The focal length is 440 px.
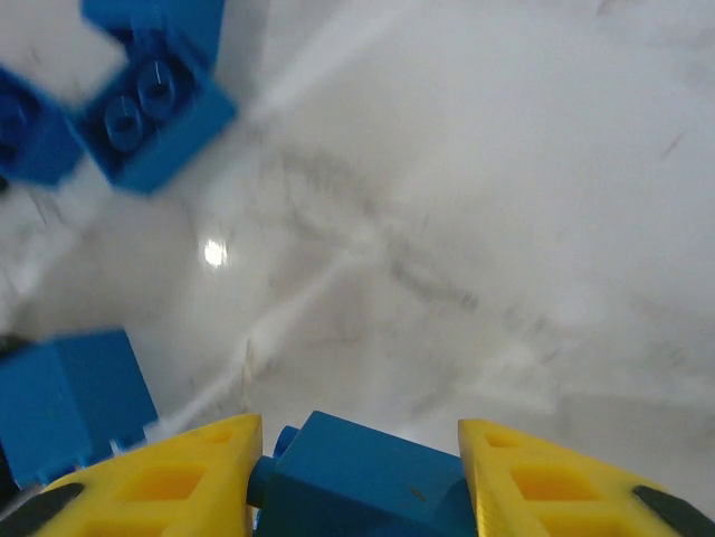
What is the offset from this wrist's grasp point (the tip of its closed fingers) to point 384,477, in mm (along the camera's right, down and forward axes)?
(5, 6, -4)

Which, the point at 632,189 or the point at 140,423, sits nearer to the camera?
the point at 632,189

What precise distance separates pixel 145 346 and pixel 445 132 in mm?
134

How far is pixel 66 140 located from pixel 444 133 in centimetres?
13.7

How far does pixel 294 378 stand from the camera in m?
0.153

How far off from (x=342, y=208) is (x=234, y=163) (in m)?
0.045

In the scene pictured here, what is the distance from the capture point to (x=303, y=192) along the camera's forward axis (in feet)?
0.509

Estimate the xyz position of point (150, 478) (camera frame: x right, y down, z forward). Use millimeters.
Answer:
(-34, 34, 72)

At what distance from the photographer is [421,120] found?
147mm

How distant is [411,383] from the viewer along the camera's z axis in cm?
14.5

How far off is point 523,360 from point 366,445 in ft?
0.215

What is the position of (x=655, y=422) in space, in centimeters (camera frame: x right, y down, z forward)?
(8.9, 4.5, 13.0)

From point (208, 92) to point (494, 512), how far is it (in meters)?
0.137

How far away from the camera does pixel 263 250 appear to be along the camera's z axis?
0.517ft

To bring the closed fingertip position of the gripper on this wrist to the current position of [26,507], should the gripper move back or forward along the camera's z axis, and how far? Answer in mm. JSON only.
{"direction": "back", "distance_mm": 34}

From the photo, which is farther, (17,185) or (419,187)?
(17,185)

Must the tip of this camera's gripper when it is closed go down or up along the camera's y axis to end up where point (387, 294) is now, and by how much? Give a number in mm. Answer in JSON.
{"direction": "up", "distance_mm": 28}

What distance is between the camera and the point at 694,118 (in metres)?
0.131

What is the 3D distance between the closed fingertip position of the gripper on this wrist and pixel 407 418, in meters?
0.056

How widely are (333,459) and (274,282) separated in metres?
0.078

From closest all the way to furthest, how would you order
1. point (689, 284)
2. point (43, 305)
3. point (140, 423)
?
point (689, 284) → point (140, 423) → point (43, 305)

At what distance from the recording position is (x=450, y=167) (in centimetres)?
14.5

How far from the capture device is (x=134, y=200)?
16.9 centimetres

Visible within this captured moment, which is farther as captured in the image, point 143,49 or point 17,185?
point 17,185

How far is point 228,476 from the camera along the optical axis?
0.074 meters

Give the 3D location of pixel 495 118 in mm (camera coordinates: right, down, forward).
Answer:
(45, -50, 143)

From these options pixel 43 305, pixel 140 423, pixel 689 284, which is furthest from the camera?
pixel 43 305
